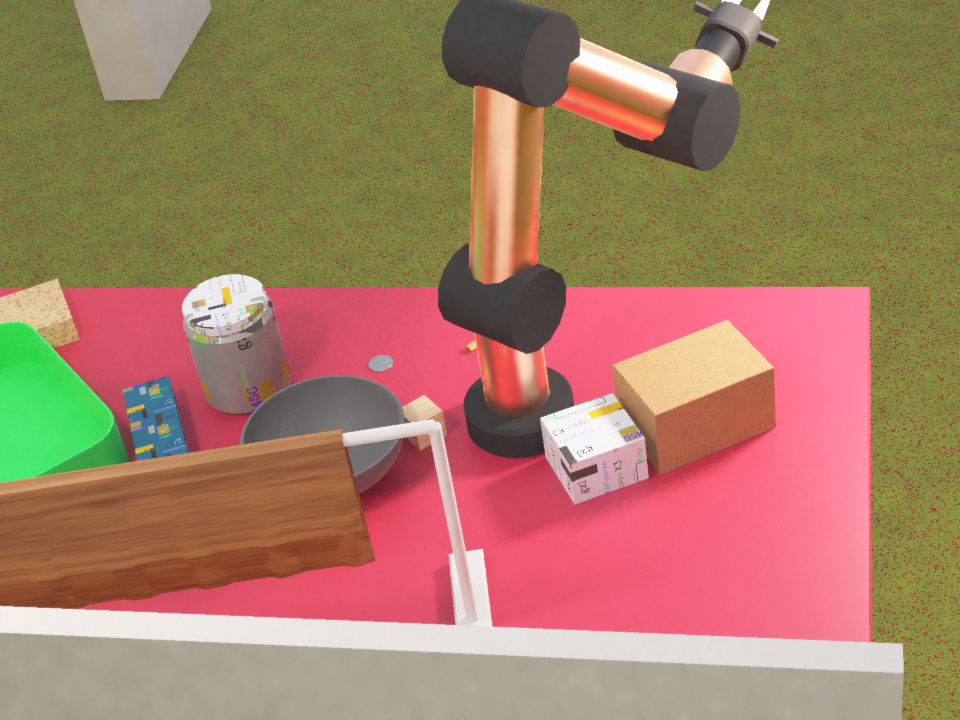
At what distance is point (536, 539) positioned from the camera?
1.50 metres

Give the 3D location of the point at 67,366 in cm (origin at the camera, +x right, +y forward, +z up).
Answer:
(-41.0, 169.6, -0.6)

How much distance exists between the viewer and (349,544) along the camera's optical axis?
1.37 m

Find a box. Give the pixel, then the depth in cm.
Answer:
(697, 395), 151.4 cm

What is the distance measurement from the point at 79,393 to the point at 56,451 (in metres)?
0.07

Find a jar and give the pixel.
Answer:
[235,343]

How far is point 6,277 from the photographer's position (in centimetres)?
330.3

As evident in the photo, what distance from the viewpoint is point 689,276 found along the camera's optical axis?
3021mm

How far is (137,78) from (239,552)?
2544 millimetres

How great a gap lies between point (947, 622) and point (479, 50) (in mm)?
1304

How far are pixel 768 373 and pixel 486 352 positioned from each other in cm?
25.4

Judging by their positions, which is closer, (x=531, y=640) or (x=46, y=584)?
(x=531, y=640)

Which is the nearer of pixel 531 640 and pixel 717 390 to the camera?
pixel 531 640

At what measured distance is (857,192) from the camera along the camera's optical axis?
123.99 inches

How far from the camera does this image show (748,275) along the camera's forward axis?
3001 millimetres

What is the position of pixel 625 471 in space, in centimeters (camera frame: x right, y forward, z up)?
(13.1, 153.0, -10.0)

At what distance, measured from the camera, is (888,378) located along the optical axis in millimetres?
2745

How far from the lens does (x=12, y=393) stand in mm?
1762

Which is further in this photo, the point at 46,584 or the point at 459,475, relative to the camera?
the point at 459,475
